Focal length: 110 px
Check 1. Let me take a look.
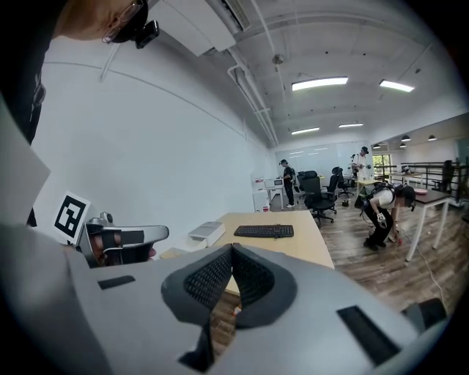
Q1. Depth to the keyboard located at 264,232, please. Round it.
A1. Approximately 0.8 m.

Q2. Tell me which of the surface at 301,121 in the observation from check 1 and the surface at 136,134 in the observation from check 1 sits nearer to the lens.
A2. The surface at 136,134 in the observation from check 1.

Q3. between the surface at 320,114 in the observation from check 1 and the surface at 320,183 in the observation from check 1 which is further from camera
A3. The surface at 320,114 in the observation from check 1.

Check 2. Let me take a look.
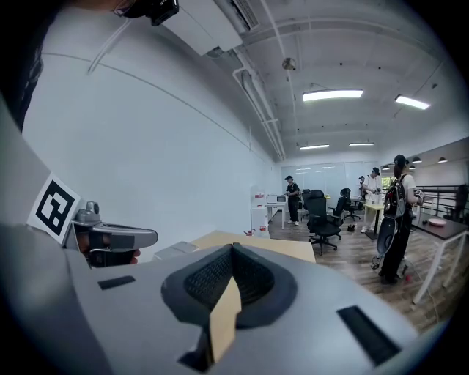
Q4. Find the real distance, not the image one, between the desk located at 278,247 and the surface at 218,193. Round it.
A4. Approximately 0.9 m.

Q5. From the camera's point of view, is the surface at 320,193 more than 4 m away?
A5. Nope.

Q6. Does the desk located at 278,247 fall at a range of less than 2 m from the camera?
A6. Yep.

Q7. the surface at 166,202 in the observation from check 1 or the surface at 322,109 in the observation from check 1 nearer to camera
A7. The surface at 166,202 in the observation from check 1.

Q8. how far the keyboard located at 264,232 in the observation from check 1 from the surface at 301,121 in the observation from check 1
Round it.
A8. Approximately 5.6 m.

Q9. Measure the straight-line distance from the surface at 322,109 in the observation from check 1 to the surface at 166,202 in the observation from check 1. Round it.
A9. Approximately 5.9 m.

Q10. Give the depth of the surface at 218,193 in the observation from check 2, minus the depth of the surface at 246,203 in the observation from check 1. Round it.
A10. -0.7 m.

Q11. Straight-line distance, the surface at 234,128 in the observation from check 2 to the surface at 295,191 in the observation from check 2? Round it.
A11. Approximately 2.8 m.

